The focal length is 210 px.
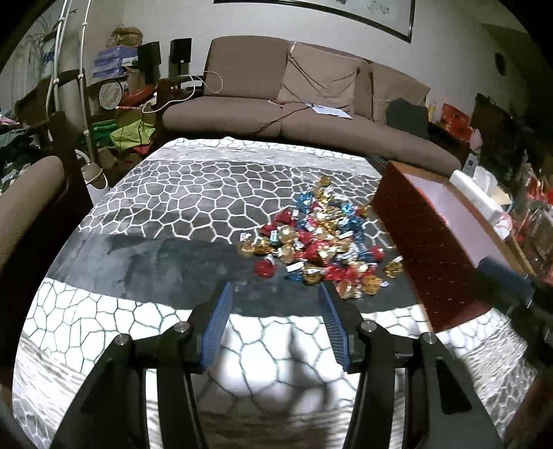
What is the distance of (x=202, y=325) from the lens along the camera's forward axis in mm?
81

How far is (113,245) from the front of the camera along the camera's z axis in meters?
0.220

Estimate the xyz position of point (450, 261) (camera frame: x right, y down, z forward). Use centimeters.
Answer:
(18.5, 3.1, 16.9)

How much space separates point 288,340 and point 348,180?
358 millimetres

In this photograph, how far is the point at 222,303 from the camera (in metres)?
0.103

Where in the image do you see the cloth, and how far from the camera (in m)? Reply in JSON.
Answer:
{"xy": [194, 193], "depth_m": 0.324}

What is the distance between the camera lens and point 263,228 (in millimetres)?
268

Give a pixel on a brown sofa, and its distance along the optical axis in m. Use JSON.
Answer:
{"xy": [322, 127], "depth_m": 0.889}

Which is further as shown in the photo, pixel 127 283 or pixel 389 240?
pixel 389 240

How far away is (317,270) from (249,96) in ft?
4.605

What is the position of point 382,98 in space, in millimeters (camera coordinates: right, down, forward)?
(768, -961, 1179)

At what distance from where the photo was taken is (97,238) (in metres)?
0.223

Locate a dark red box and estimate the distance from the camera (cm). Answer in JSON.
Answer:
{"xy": [424, 241], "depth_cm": 21.5}

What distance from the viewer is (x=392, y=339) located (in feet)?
0.211

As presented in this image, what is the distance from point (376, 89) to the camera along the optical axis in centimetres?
116.8

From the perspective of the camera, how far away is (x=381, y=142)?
36.72 inches

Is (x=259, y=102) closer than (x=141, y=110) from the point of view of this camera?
No

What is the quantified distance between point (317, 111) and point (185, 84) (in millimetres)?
1012

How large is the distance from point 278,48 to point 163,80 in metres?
0.804

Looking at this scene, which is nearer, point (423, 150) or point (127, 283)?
point (127, 283)
